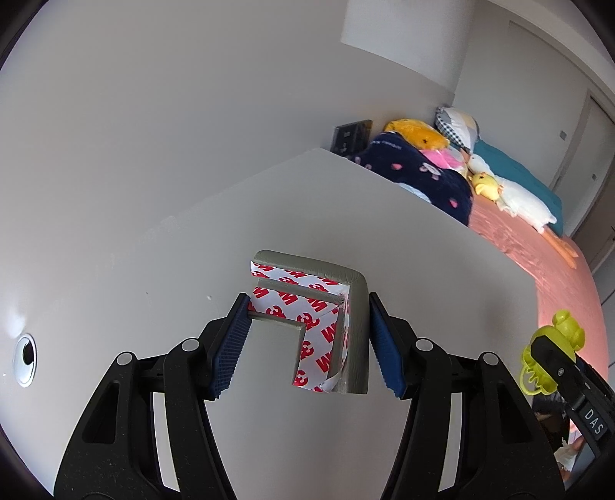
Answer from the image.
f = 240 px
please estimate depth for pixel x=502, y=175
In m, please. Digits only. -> 1.180
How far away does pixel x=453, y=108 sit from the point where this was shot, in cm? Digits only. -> 142.0
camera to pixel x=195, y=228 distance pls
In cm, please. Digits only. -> 25.0
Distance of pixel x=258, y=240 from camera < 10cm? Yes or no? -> No.
